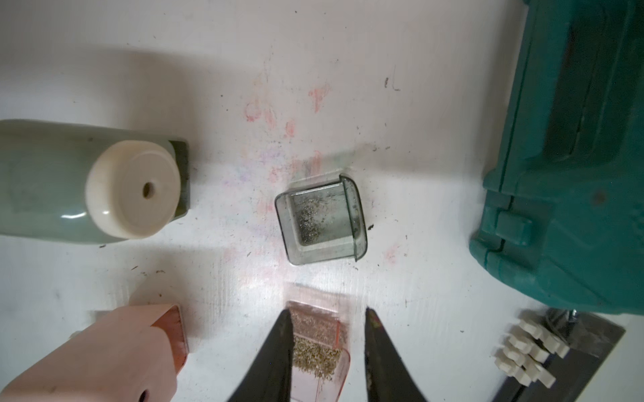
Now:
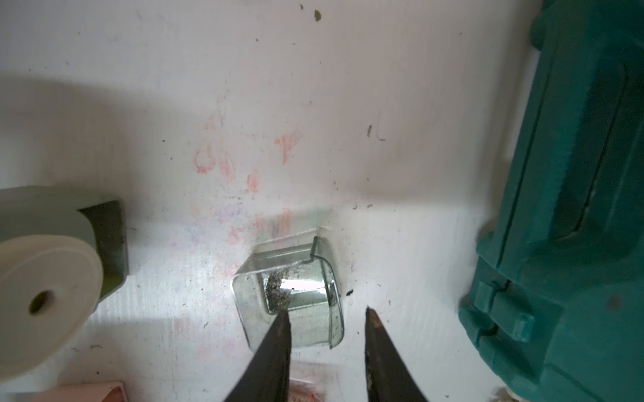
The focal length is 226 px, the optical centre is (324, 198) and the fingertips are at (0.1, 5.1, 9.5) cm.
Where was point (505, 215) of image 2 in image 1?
[505, 144]
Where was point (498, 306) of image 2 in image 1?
[501, 221]
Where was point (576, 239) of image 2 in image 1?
[569, 158]
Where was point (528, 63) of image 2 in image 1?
[521, 19]
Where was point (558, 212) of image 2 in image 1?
[549, 133]
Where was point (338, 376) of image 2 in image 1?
[360, 307]
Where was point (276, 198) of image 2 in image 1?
[309, 142]
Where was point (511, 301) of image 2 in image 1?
[512, 214]
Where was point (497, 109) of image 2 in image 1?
[496, 61]
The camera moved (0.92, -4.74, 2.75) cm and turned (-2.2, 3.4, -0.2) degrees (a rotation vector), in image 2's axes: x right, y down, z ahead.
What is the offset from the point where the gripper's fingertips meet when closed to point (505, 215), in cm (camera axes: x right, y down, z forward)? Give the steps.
Match in image 1: (505, 144)
Lens distortion: small
With the camera's turn undone = (505, 144) rotated by (2.2, -3.4, 0.2) degrees = (486, 138)
Shift in y = 138 - 215 = -77 px
Pixels from centre = 138 - 198 = -60 px
Depth = (focal length * move down - pixels from centre * move ahead) / shift = (226 * (-4.74) - (-60) * 2.75) / (-77) = (-1071.24 - (-165)) / (-77) = -906.24 / (-77) = 11.8 cm
Right of the camera = (x - centre x) * depth / focal length = (505 - 324) * 11.8 / 226 = 9.5 cm
Down from the camera = (y - centre y) * depth / focal length = (215 - 198) * 11.8 / 226 = 0.9 cm
Offset = (right, down, depth) - fingertips = (9.5, 0.9, 11.8) - (0.1, 5.1, 9.5) = (9.4, -4.2, 2.3) cm
Between the fingers? no
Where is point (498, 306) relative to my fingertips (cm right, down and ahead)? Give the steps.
Match in image 1: (501, 221)
Lens distortion: small
With the camera's turn undone = (501, 221) rotated by (2.2, -3.4, 0.2) degrees = (480, 212)
Shift in y = 212 - 306 = -94 px
Pixels from centre = 212 - 198 = 14 px
Depth = (focal length * move down - pixels from centre * move ahead) / shift = (226 * (-4.74) - 14 * 2.75) / (-94) = (-1071.24 - 38.5) / (-94) = -1109.74 / (-94) = 11.8 cm
Right of the camera ≈ 9.1 cm
Down from the camera ≈ 5.3 cm
Offset = (right, down, depth) - fingertips = (9.1, 5.3, 11.8) - (0.1, 5.1, 9.5) = (9.0, 0.2, 2.3) cm
Between the fingers? no
